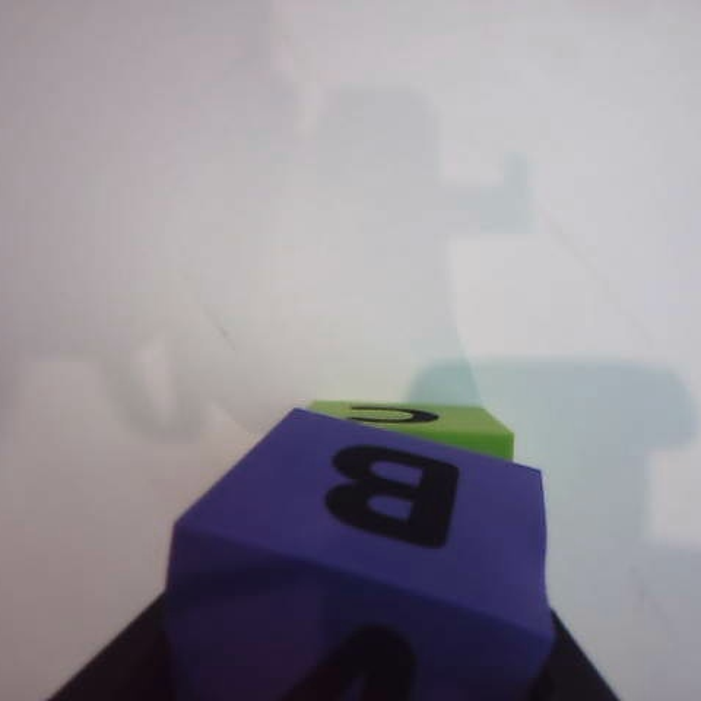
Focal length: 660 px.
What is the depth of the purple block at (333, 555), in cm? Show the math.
Real size ≈ 5.0 cm
Edges: (171, 555), (544, 555)
Size in the image = 544 - 171 = 373 px
Distance from the camera = focal length · real size / size in the image = 660 · 5.0 / 373 = 8.8 cm
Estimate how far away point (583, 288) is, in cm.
19.9
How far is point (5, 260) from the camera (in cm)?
19.4
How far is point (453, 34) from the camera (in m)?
0.196
